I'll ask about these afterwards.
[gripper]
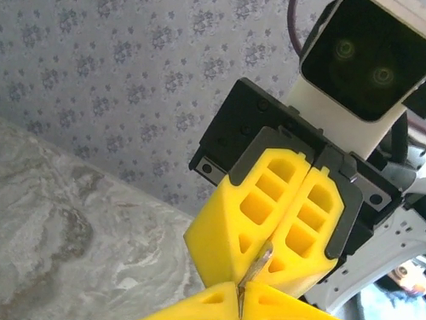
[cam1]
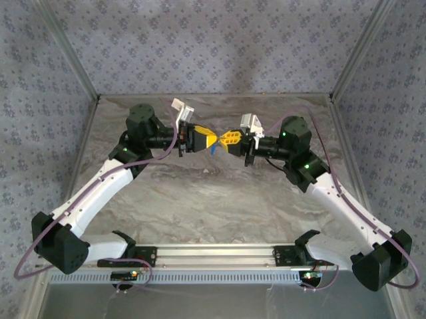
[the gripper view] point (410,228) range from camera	429 millimetres
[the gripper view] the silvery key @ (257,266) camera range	100 millimetres
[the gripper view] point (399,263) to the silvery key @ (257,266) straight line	427 millimetres
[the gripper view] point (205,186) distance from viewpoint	794 millimetres
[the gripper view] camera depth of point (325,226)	122 millimetres
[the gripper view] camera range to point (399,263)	434 millimetres
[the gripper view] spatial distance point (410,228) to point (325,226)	385 millimetres
